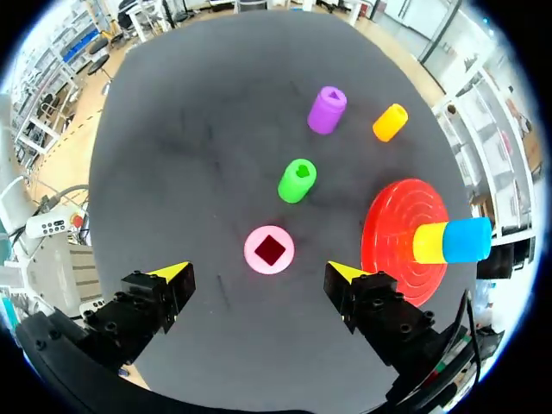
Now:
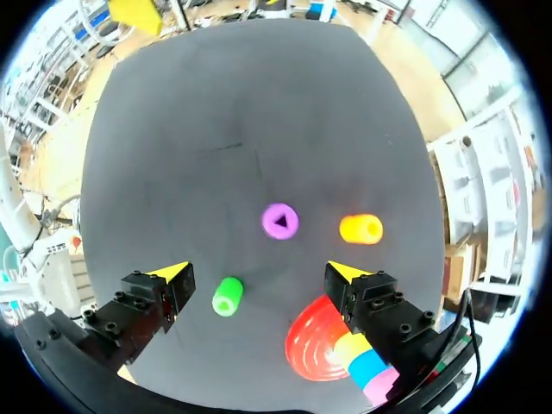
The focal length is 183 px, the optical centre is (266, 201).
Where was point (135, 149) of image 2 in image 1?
[164, 90]
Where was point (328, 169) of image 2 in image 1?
[347, 87]
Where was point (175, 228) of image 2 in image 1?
[216, 136]
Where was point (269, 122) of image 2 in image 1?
[292, 61]
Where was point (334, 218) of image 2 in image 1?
[365, 118]
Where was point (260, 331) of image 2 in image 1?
[331, 243]
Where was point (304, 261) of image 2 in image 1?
[354, 151]
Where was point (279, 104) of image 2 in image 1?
[296, 52]
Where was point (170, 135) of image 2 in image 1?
[202, 74]
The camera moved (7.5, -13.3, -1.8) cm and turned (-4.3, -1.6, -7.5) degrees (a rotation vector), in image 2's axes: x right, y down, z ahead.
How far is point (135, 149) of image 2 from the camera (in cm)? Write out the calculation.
In image 1: (164, 90)
Lens distortion: too large to triangulate
Depth by eye: about 22.7 cm
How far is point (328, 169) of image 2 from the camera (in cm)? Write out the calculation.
In image 1: (347, 87)
Lens distortion: too large to triangulate
Depth by eye: about 22.2 cm
